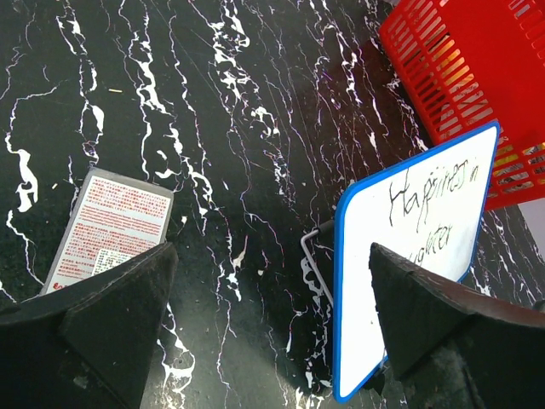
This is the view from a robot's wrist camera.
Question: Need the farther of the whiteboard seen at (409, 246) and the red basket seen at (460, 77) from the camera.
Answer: Comparing the whiteboard seen at (409, 246) with the red basket seen at (460, 77), the object at greater depth is the red basket.

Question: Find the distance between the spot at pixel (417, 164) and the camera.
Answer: The spot at pixel (417, 164) is at a depth of 26.7cm.

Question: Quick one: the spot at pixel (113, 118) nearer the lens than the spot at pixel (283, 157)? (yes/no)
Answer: Yes

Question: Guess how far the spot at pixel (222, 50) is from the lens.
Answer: The spot at pixel (222, 50) appears at a camera distance of 41.0cm.

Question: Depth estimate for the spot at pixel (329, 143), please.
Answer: Relative to the camera, the spot at pixel (329, 143) sits at a depth of 44.9cm.

